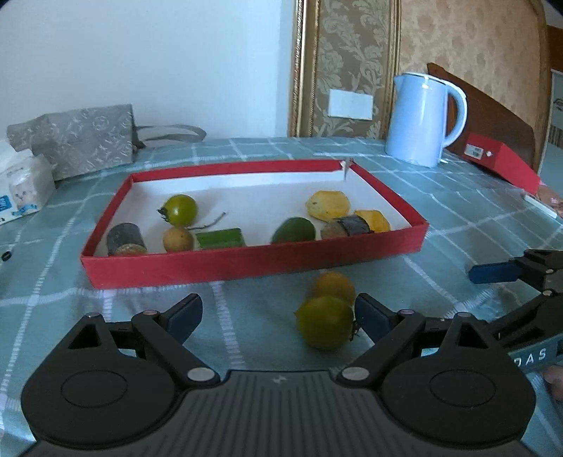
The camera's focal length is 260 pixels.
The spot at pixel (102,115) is 10.9 cm above the table.
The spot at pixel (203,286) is 0.0 cm above the table.
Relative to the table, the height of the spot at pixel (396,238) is 2.5 cm.
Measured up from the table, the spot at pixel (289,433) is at 9.0 cm.
